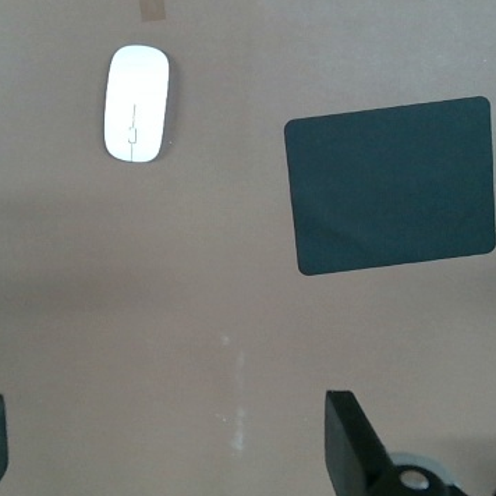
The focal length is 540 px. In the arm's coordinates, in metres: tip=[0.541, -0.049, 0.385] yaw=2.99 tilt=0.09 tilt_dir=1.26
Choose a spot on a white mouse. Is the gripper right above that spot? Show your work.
White mouse: at (140, 67)
Going straight down, the gripper lands at: (197, 191)
Error right in the picture: about -0.052 m
Error up in the picture: about 0.125 m
Picture right, in the arm's axes = (cos(yaw), sin(yaw)) = (cos(2.99), sin(2.99)) = (-0.989, 0.151)
Picture up, in the arm's axes = (-sin(yaw), cos(yaw)) = (-0.151, -0.989)
Move = error right * picture right + error up * picture up = -0.052 * (-0.989, 0.151) + 0.125 * (-0.151, -0.989) = (0.033, -0.131) m
Target = tip + move = (0.541, -0.049) + (0.033, -0.131) = (0.574, -0.180) m
Distance to move = sqrt(0.033^2 + (-0.131)^2) = 0.135 m
Lined up (within 0.02 m)? 0.135 >= 0.02, so no
